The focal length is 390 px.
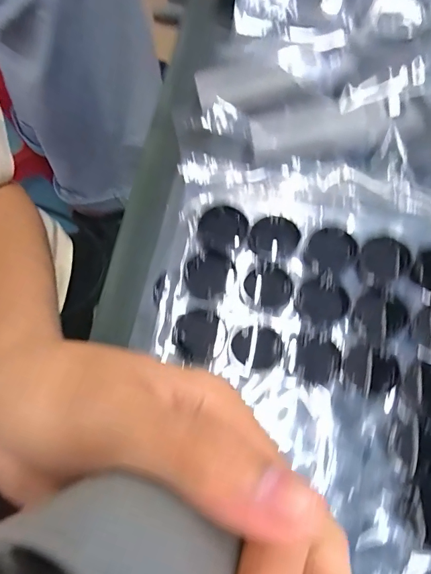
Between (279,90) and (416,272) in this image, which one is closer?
(416,272)

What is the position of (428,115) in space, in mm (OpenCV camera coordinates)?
(129, -104, 234)

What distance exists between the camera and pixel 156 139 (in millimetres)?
296

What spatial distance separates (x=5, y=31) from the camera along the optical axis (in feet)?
1.390

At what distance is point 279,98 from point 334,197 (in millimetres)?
77

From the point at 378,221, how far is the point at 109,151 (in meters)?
0.543

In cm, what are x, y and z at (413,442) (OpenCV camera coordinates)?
(10.3, 8.1, 20.2)

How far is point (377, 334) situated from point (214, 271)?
0.100 metres

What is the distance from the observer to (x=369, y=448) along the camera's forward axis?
20.1 cm

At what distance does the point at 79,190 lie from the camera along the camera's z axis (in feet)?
2.520

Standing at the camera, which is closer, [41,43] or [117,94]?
[41,43]

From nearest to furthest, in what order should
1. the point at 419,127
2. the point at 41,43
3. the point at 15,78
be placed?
the point at 419,127 → the point at 41,43 → the point at 15,78

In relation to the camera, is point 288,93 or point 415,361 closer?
point 415,361

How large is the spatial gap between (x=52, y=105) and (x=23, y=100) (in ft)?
0.161

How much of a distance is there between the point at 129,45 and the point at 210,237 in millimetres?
400

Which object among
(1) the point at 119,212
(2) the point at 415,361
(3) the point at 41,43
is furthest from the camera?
(1) the point at 119,212

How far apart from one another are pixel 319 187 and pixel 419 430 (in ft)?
0.513

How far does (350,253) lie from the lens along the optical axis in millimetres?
231

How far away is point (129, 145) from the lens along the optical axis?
639mm

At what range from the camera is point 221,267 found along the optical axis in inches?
8.93

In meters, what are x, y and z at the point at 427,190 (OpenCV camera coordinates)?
(0.136, -0.062, 0.249)

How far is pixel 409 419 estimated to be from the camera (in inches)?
8.12

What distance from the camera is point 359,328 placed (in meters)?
0.220
